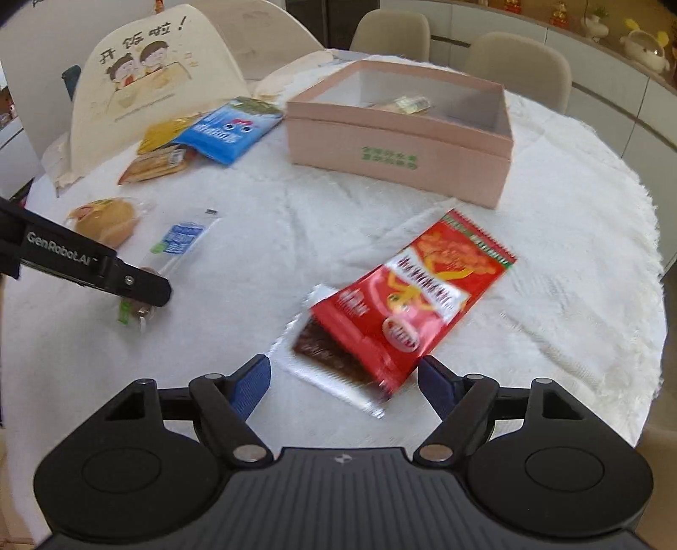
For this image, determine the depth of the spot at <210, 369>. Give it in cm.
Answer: 17.0 cm.
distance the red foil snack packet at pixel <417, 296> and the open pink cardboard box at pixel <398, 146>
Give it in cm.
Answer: 13.8 cm.
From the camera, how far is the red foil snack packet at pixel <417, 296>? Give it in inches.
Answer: 7.1 in.
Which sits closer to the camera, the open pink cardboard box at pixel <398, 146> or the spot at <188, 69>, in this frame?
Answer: The open pink cardboard box at pixel <398, 146>.
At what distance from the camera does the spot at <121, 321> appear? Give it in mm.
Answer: 178 mm.
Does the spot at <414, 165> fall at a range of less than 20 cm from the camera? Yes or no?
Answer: No.
